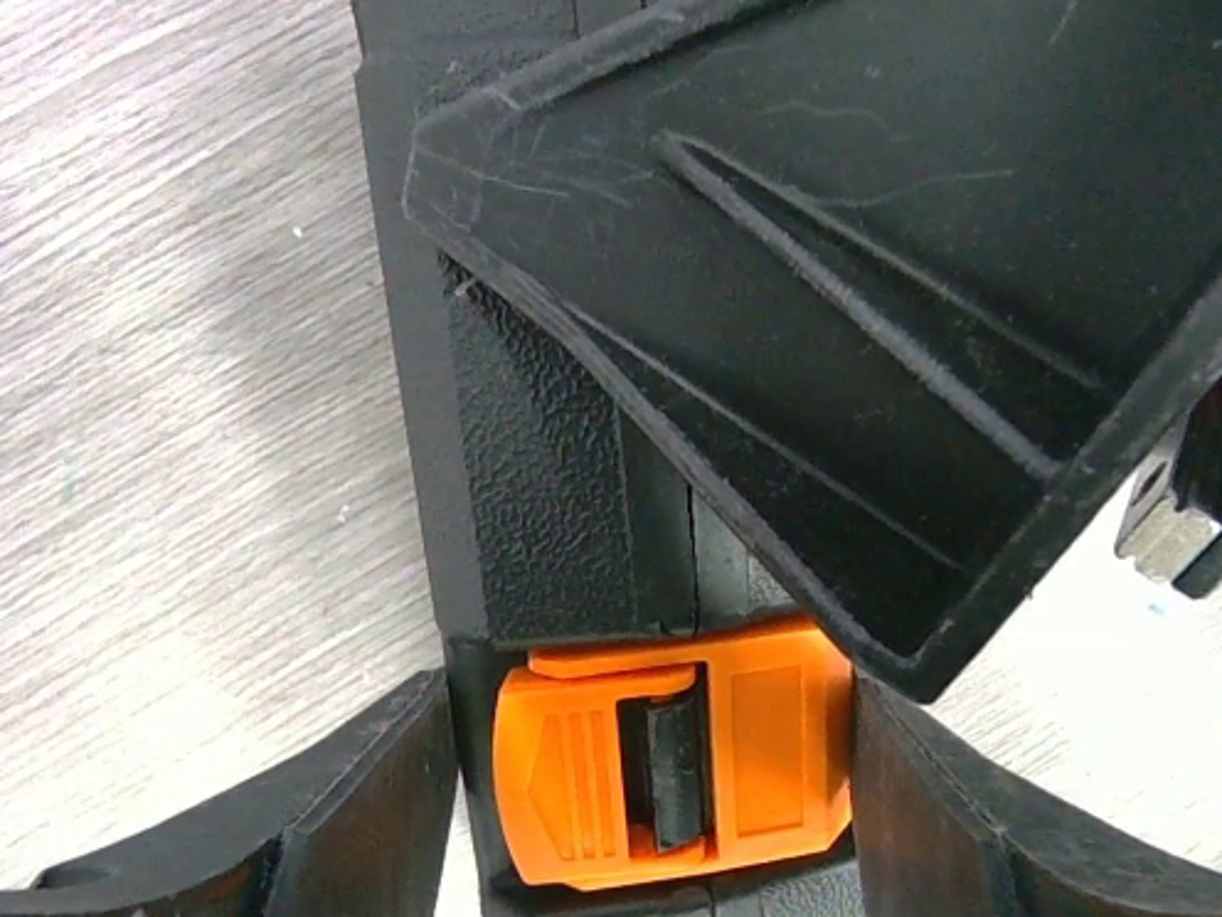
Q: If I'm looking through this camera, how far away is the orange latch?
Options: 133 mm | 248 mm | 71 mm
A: 133 mm
